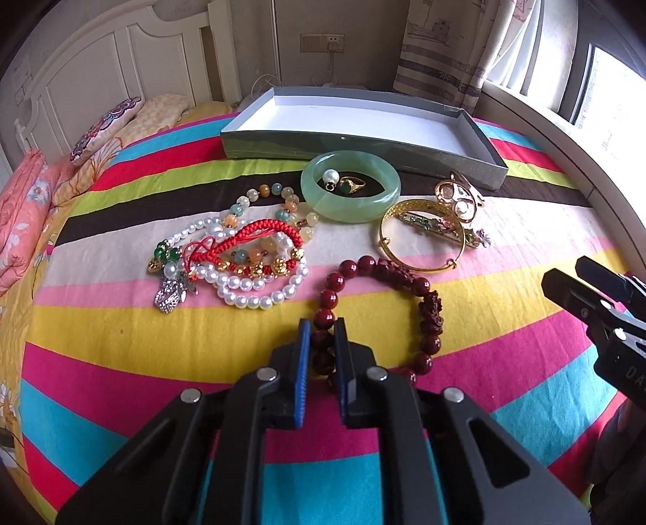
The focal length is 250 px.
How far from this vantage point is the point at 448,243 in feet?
0.54

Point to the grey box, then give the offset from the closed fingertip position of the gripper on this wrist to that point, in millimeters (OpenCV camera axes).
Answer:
(323,148), offset (1, -142, 78)

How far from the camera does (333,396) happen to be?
111 mm

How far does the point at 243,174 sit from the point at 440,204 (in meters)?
0.17

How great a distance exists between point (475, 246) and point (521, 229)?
81mm

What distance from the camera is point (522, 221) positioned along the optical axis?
7.22 inches

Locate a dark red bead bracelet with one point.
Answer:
(431, 302)

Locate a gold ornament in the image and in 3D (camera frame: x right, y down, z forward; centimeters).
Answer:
(460, 198), at (11.4, -5.6, 17.6)

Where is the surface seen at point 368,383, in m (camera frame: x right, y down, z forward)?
(0.016, 0.039, 0.075)

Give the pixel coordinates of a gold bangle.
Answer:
(403, 259)

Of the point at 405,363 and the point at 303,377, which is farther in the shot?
the point at 405,363

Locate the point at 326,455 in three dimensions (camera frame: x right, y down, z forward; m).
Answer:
(0.002, 0.090, 0.093)

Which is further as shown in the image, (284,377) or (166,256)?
(166,256)

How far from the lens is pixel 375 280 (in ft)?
0.49

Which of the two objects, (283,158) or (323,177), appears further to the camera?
(283,158)

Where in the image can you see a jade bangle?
(350, 207)

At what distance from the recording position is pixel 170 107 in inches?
26.34

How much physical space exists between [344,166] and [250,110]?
0.16m

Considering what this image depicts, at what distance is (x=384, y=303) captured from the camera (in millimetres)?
140

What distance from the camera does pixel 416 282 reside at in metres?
0.14

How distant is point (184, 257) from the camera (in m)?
0.13

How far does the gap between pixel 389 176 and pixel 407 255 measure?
0.07 meters
